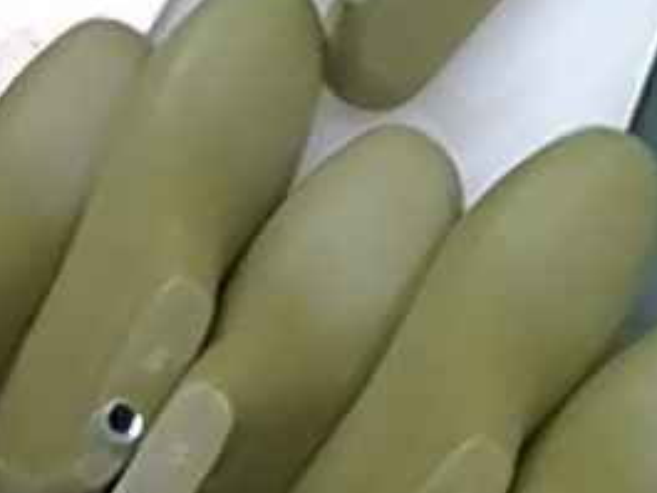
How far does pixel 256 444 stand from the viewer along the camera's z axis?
57.2 cm

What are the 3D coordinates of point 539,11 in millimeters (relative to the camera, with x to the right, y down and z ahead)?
(101, -113, 742)

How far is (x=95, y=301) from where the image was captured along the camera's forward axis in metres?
0.595

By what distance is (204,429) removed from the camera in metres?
0.546

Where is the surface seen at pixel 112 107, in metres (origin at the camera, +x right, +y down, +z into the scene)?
(-0.093, -0.060, 0.657)

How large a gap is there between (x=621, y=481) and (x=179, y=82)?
24.6 centimetres

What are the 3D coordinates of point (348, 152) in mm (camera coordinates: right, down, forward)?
(8, -41, 663)

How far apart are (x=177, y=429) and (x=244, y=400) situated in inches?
1.50

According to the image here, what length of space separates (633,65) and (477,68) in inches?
3.13

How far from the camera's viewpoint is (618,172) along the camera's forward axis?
0.649 m

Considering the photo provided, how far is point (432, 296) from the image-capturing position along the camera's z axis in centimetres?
61.2

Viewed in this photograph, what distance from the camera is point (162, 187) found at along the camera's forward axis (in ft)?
2.036

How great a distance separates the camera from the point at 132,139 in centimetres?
64.0

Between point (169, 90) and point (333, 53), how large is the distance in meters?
0.076

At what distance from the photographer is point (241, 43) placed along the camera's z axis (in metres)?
0.661

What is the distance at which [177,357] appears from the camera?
22.12 inches
